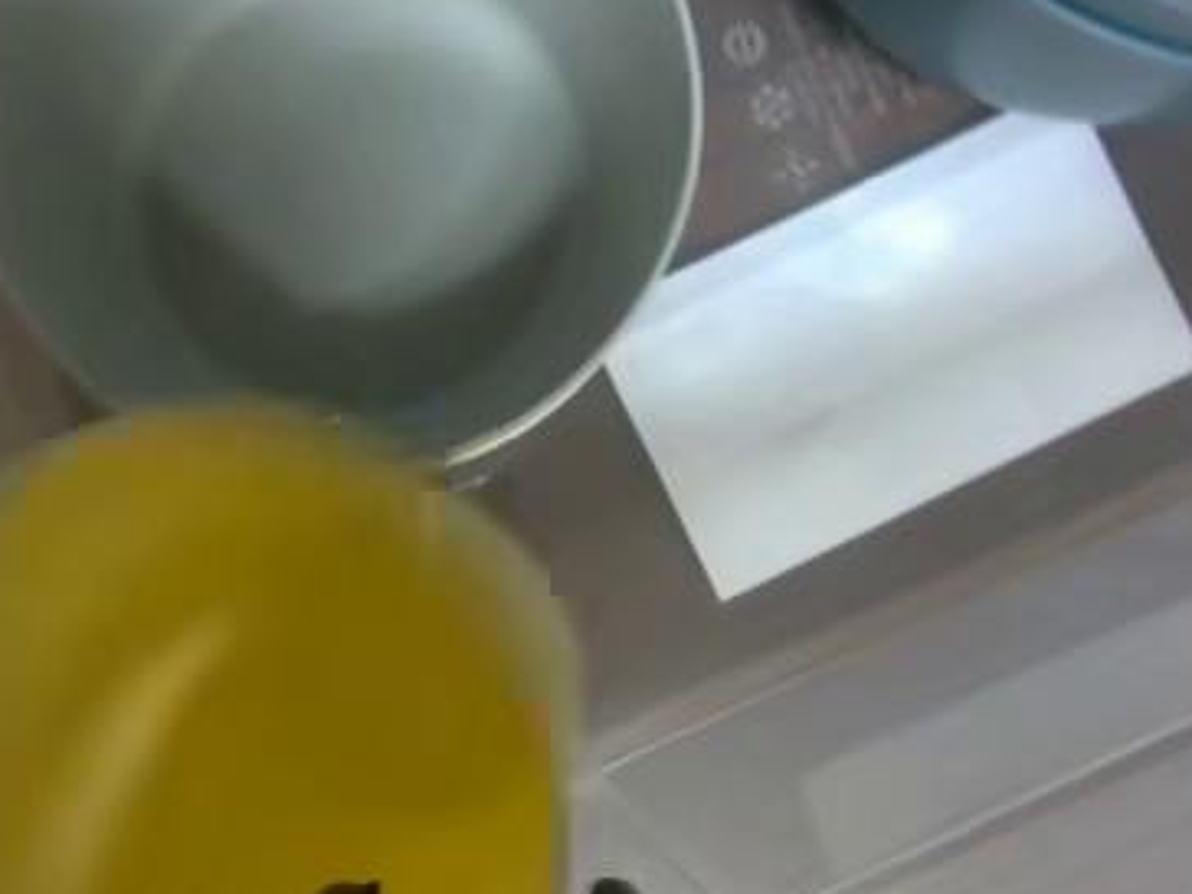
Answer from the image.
need width of the white label located at [905, 342]
Reply in plain English. Answer: The real width of the white label located at [905, 342] is roughly 2.7 in.
What length does the white label located at [905, 342] have? Reply in plain English. Answer: The longest side of the white label located at [905, 342] is approximately 4.8 in.
Now find how far the small pale grey-blue bowl located at [316, 165] is from the white label located at [905, 342]. Reply in plain English. Answer: Measured in 3D, the distance from the white label located at [905, 342] to the small pale grey-blue bowl located at [316, 165] is 5.3 in.
